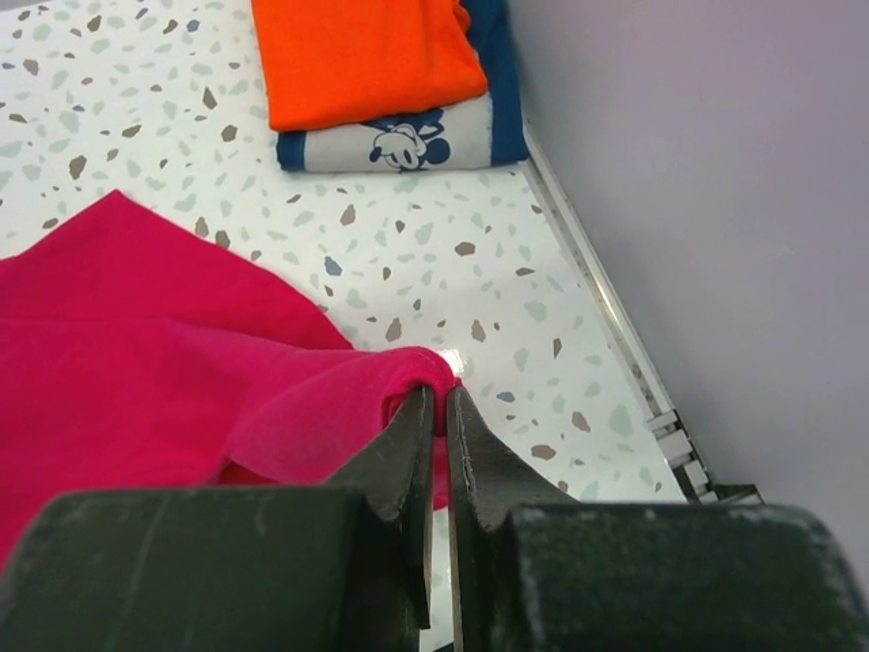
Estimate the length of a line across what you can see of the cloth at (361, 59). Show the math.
Actual size ≈ 19.3 cm
Edge pixels: (262, 66), (473, 52)
Size in pixels = sqrt((473 - 262)^2 + (66 - 52)^2) = 211 px
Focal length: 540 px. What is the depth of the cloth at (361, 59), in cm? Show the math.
Distance from the camera = focal length * actual size / size in pixels = 540 * 19.3 / 211 = 49.4 cm
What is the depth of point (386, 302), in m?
0.480
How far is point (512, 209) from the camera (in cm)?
51.5
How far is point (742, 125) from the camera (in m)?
0.338
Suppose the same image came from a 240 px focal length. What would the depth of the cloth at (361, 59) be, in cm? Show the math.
Distance from the camera = focal length * actual size / size in pixels = 240 * 19.3 / 211 = 22.0 cm
